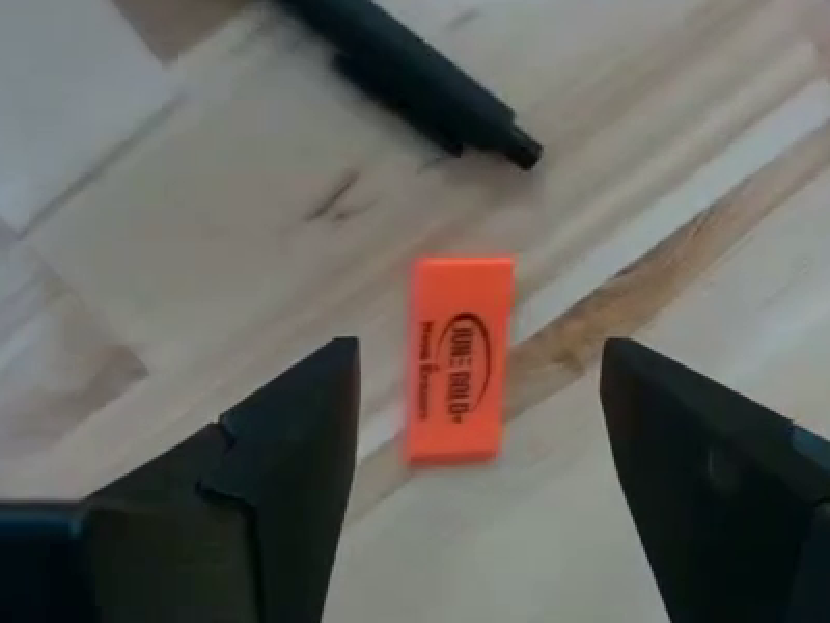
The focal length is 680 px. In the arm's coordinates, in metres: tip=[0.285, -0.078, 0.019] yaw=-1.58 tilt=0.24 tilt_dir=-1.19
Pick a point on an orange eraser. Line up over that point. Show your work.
Orange eraser: at (461, 298)
Spot straight below the gripper: (449, 311)
Offset right in the image ≈ 0.003 m
Offset up in the image ≈ 0.003 m
Image right, in the arm's axes = (cos(yaw), sin(yaw)) = (cos(-1.58), sin(-1.58)) = (-0.009, -1.000)
Image up, in the arm's axes = (-sin(yaw), cos(yaw)) = (1.000, -0.009)
Move = offset right × image right + offset up × image up = 0.003 × (-0.009, -1.000) + 0.003 × (1.000, -0.009) = (0.003, -0.003) m
Target = tip + move = (0.285, -0.078) + (0.003, -0.003) = (0.288, -0.081) m
Distance to move = √(0.003² + (-0.003)²) = 0.004 m
Already lined up (within 0.02 m)? 0.004 < 0.02, so yes
